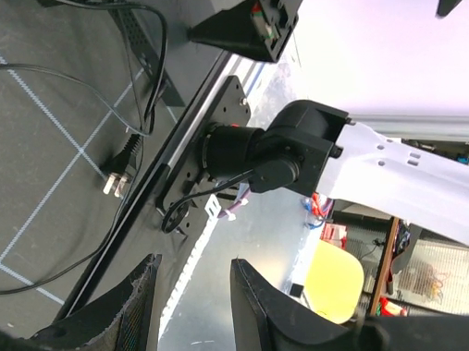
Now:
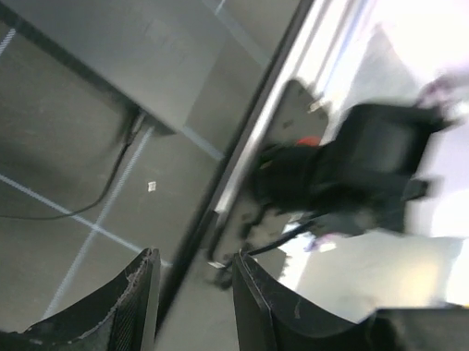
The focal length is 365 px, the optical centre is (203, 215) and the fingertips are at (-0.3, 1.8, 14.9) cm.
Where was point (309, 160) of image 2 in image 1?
[251, 133]
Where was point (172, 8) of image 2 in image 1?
out of view
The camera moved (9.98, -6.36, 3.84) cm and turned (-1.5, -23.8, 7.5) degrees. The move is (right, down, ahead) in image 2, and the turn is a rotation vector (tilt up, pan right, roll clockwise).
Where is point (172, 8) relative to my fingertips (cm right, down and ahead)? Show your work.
Match in image 1: out of view, so can't triangulate
Depth ≈ 25.8 cm
Right of the camera ≈ -2.2 cm
Down from the camera ≈ -14.8 cm
From the fingertips = (right, down, depth) − fingertips = (-2.2, -14.8, 25.8) − (-0.3, 1.8, 14.9) = (-1.9, -16.6, 10.9) cm
Between the fingers? no
